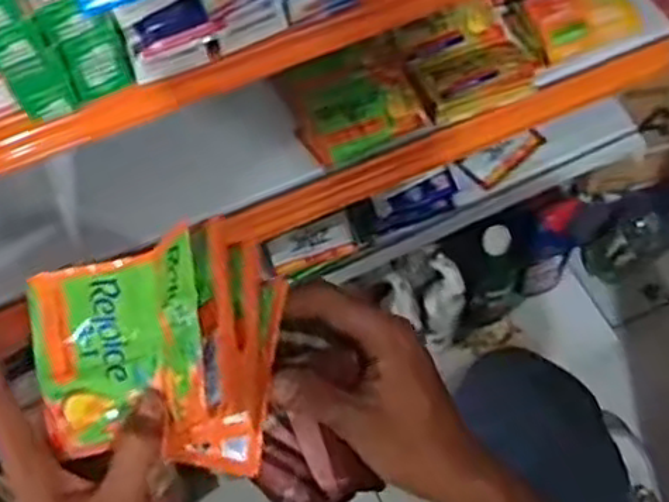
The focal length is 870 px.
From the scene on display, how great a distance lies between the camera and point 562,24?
76.9 centimetres

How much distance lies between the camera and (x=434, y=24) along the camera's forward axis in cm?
77.5

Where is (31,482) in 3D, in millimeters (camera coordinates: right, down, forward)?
(-142, 108, 406)

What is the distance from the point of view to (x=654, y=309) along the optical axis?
4.395 feet

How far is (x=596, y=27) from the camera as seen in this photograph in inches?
29.89

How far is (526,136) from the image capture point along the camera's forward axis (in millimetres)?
907

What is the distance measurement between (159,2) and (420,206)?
1.482 feet

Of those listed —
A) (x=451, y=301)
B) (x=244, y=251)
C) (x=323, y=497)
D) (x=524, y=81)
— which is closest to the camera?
(x=244, y=251)

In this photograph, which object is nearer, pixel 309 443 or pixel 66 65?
pixel 309 443

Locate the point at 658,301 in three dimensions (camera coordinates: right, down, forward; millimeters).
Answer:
(494, 76, 1326)

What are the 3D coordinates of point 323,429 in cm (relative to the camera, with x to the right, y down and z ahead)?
(-0.6, 9.1, 44.5)

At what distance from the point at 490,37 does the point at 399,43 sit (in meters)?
0.083

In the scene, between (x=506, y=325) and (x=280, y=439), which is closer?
(x=280, y=439)

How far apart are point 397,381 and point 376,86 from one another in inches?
13.56

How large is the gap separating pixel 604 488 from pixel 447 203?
0.309m

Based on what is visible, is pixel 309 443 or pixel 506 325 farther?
pixel 506 325

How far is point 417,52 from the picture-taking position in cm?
76.6

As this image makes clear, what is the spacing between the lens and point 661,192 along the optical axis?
4.125 feet

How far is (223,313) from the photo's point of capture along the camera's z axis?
40.7 cm

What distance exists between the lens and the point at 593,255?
4.487 feet

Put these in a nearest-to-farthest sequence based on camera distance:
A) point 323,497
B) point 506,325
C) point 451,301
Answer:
point 323,497 → point 451,301 → point 506,325

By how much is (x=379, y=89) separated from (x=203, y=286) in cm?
36.4

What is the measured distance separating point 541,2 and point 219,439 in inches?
21.07
